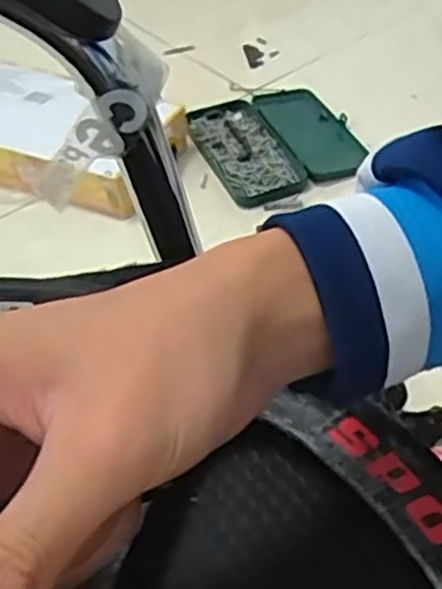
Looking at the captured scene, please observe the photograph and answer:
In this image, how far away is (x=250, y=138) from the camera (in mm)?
1245

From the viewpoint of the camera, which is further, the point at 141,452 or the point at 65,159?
the point at 65,159

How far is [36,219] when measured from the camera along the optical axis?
115.6 cm

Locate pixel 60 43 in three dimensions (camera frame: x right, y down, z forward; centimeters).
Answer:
(-6.7, -10.6, 32.3)

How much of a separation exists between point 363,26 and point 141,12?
45.5 centimetres

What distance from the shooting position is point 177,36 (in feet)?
4.858

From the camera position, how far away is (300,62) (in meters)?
1.437

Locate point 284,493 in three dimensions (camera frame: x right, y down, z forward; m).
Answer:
(0.027, 0.081, 0.325)

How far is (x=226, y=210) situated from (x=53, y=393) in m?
0.957

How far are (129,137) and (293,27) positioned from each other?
1294mm

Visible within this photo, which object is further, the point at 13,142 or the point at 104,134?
the point at 13,142

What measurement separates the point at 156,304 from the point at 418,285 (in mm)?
86

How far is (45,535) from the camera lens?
17.7 centimetres

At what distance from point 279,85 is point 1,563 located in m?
1.286

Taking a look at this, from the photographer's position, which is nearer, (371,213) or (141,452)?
(141,452)

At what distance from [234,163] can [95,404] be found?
105.1 cm

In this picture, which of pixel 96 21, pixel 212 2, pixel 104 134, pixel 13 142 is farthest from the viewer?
pixel 212 2

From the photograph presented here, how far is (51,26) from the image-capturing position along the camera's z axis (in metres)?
0.311

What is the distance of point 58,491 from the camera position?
17.9 centimetres

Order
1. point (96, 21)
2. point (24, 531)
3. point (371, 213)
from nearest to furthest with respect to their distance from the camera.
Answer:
point (24, 531), point (371, 213), point (96, 21)

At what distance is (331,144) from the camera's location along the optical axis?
4.051 ft

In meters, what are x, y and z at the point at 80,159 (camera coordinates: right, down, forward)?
(-0.068, -0.067, 0.379)

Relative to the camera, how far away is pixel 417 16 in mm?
1521
